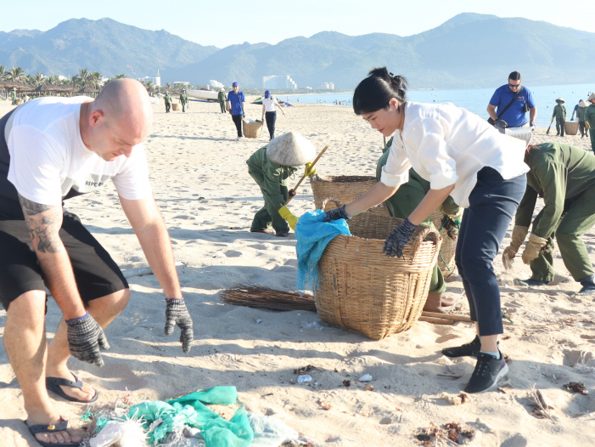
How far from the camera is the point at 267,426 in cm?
255

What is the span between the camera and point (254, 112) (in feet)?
127

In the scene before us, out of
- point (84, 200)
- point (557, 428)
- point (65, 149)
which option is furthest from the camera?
point (84, 200)

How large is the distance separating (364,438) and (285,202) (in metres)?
3.43

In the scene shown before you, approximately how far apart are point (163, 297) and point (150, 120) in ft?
7.78

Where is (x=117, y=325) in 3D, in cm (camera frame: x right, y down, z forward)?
(-115, 64, 372)

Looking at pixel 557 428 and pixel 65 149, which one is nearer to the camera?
pixel 65 149

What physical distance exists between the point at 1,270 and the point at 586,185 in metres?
4.02

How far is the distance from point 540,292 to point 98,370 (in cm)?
334

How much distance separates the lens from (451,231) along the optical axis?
4.11 meters

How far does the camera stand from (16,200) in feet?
7.93

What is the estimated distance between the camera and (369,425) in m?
2.66

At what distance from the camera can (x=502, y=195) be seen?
2988mm

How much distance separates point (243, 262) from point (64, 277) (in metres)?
2.91

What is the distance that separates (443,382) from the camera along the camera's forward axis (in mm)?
3109

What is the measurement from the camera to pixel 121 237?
5802 millimetres

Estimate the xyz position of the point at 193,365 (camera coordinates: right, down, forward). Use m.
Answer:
(-0.57, 0.79, 3.24)

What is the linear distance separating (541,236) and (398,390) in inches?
74.1

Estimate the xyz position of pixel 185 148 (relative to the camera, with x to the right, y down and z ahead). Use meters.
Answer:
(-2.95, -2.00, 15.06)

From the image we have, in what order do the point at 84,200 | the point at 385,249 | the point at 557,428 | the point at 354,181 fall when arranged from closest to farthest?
1. the point at 557,428
2. the point at 385,249
3. the point at 354,181
4. the point at 84,200

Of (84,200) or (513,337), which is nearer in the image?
(513,337)

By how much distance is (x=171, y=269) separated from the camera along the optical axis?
8.58 feet
